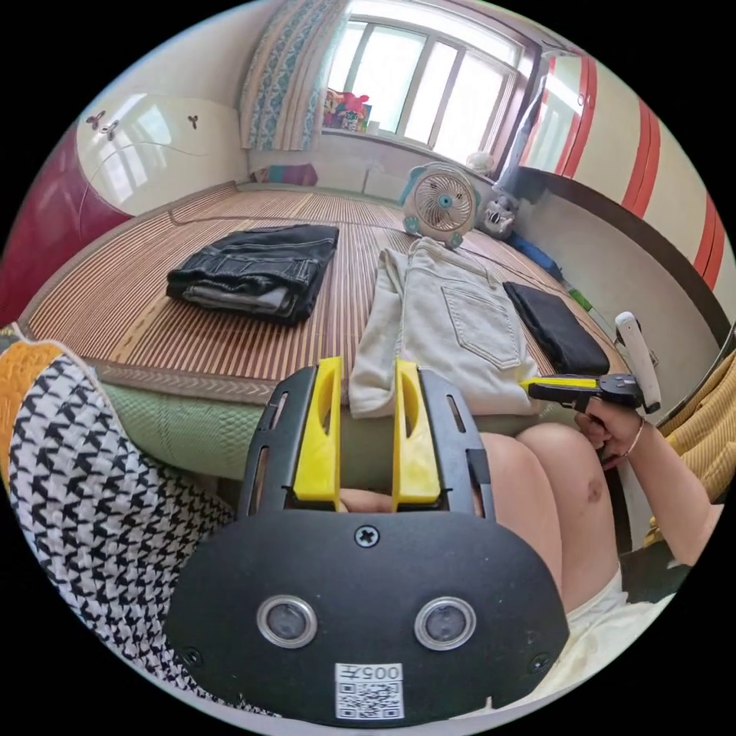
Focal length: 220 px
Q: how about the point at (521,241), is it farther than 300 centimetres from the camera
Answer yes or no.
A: no
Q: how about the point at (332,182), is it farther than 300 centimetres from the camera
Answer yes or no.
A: no
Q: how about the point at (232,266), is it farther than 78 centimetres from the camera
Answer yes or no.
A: no
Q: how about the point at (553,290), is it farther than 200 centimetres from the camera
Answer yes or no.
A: no
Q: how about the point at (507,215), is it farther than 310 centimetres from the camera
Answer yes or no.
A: no
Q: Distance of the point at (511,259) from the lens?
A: 120.0 centimetres
